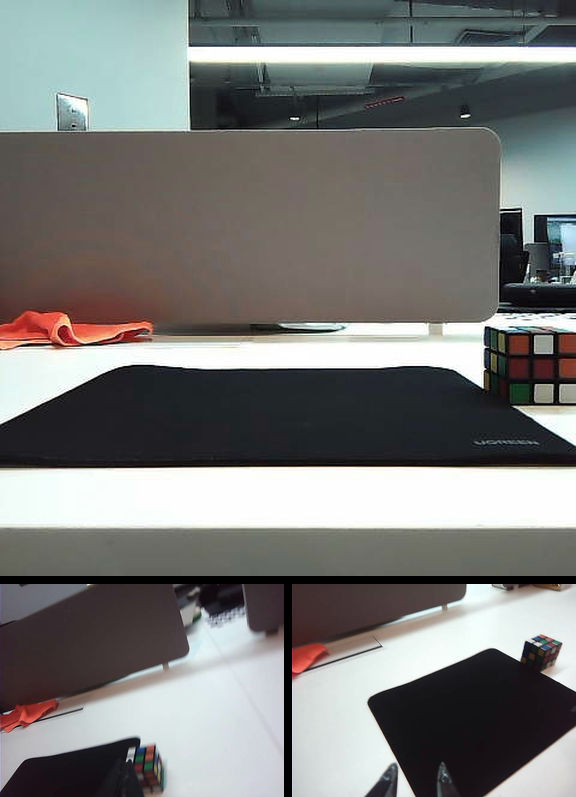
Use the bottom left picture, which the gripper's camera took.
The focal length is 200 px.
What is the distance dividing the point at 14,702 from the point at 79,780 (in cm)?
67.9

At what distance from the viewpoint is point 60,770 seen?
1.625 feet

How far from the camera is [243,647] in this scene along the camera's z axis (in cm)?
70.2

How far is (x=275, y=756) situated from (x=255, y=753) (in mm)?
30

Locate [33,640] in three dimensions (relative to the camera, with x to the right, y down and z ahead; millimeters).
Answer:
(-410, -185, 752)

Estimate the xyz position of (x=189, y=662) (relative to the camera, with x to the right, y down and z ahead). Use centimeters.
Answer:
(16.8, -10.2, 76.0)

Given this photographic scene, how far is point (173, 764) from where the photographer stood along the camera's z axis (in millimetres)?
398

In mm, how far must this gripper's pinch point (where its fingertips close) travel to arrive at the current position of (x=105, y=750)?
431

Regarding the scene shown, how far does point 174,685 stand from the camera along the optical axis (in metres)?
0.65

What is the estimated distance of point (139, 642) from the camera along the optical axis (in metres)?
0.73

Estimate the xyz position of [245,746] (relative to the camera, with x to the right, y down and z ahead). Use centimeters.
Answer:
(18.7, 10.5, 37.5)

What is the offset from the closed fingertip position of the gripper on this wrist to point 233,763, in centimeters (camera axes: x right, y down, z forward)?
(16.4, 9.2, 26.0)

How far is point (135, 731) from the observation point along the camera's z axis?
526mm

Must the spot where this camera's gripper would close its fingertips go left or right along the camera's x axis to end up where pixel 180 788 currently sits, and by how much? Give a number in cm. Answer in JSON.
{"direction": "right", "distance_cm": 7.2}

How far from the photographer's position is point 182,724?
48.5 cm

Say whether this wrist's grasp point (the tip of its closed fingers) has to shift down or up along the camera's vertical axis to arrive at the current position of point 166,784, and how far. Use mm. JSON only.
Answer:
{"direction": "down", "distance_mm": 135}

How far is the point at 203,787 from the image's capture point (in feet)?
1.11

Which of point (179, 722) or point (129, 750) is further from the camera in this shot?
point (179, 722)

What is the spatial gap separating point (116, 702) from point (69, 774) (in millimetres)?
285

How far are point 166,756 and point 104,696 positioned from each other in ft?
1.39

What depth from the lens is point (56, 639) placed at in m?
0.74

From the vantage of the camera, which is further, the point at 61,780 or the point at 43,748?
the point at 43,748

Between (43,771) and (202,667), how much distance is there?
0.56 metres

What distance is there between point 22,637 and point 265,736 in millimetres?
821

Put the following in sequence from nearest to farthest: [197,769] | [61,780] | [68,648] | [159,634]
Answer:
1. [197,769]
2. [61,780]
3. [159,634]
4. [68,648]

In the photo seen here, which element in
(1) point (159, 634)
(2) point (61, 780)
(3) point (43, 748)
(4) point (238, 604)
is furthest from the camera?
(4) point (238, 604)

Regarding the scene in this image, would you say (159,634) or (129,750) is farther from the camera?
(159,634)
